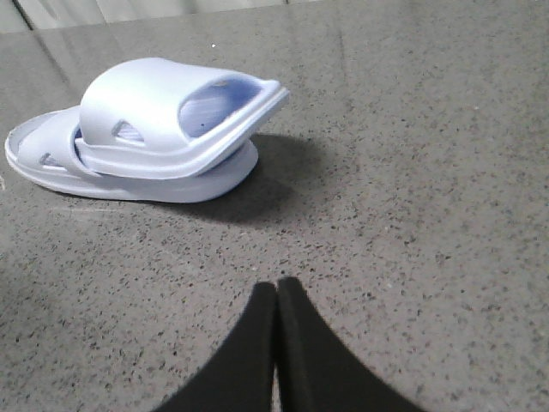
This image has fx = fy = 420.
Taking depth into account, the point at (154, 159) and the point at (270, 330) are 201 millimetres apart.
Measured from the camera, the point at (284, 21) is 541 millimetres away.
The 3D distance between the point at (372, 273) and the point at (162, 177) comes to 142 millimetres.
From where the picture was taken, the point at (372, 273) is about 229 millimetres away.
In this photo, of the point at (154, 159) and the point at (270, 330), the more distant one is the point at (154, 159).
The distance between the lens and the point at (391, 217) is 255 millimetres.
Measured from the camera, the point at (417, 206) is 256 millimetres away.
The depth of the point at (162, 177) is 268 millimetres.
